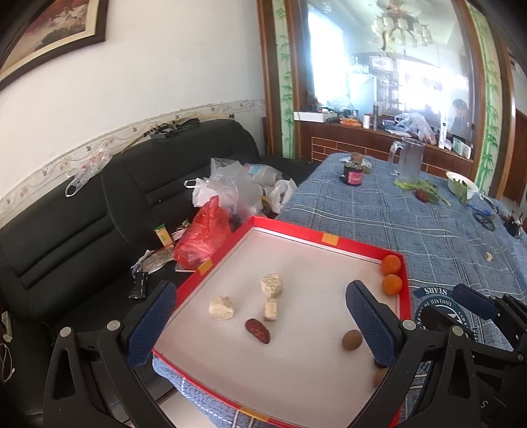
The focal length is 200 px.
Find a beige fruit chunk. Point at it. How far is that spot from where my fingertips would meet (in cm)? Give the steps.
Where the fingertips would meet: pixel (261, 276), depth ≈ 13.1 cm
Beige fruit chunk: pixel (220, 307), depth ≈ 19.7 cm
Forward = object depth − fingertip depth = 19.7 − 13.1 = 6.6 cm
Right of the fingertips ≈ -4.3 cm
Down from the fingertips ≈ 5.3 cm
Distance = √(forward² + right² + down²) = √(6.6² + (-4.3)² + 5.3²) = 9.5 cm
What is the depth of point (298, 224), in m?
0.38
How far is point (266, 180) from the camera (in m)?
1.07
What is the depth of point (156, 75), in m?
0.86
